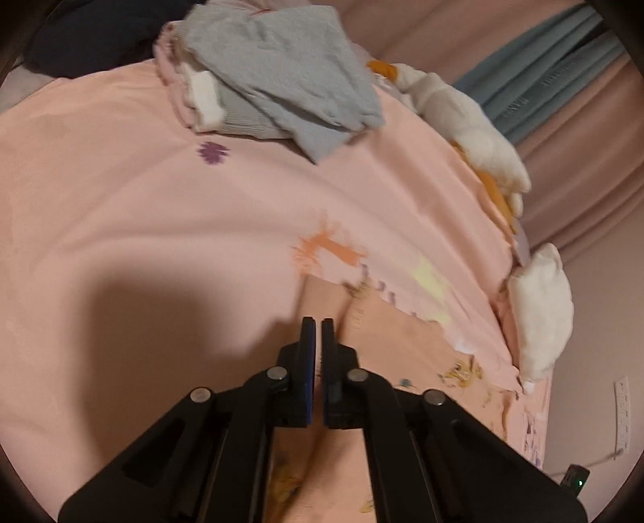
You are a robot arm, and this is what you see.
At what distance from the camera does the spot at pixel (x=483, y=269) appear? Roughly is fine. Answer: Around 35 centimetres.
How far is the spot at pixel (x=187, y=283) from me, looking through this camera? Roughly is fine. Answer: Around 11 centimetres.
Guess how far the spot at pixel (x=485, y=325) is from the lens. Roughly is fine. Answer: Around 32 centimetres.
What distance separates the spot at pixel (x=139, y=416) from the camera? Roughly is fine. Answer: Around 6 centimetres.
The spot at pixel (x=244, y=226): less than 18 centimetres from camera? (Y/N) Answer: Y.
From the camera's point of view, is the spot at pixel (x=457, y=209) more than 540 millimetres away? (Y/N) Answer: N.
